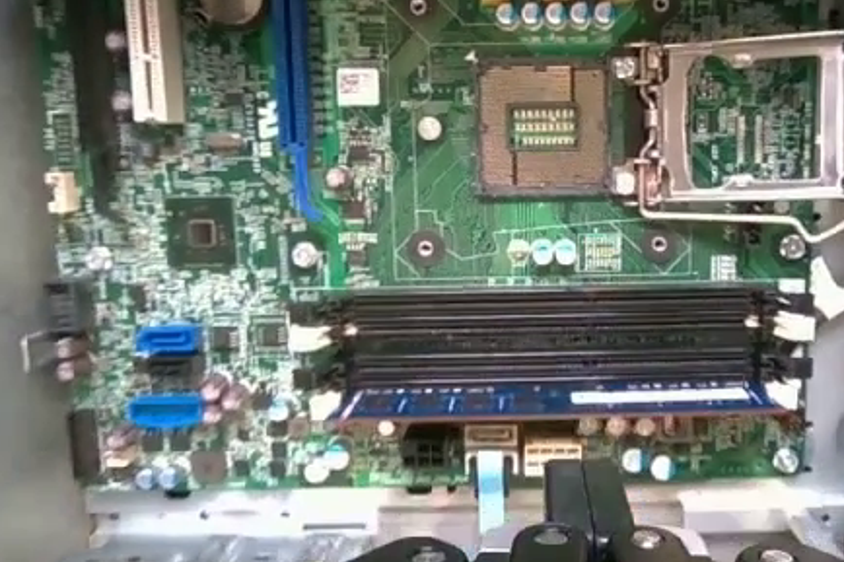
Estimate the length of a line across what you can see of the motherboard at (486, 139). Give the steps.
Physical size ≈ 24.3 cm
Edges: (46, 146), (831, 134)
Size in the image = √((831 − 46)² + (146 − 134)²) = 785 px
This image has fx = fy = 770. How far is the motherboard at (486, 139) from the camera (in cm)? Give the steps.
Distance = focal length × physical size / size in the image = 770 × 24.3 / 785 = 23.8 cm
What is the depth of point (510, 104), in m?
0.241
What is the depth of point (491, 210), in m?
0.247
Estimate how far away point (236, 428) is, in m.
0.257
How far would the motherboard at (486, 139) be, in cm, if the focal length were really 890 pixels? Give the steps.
Distance = focal length × physical size / size in the image = 890 × 24.3 / 785 = 27.6 cm
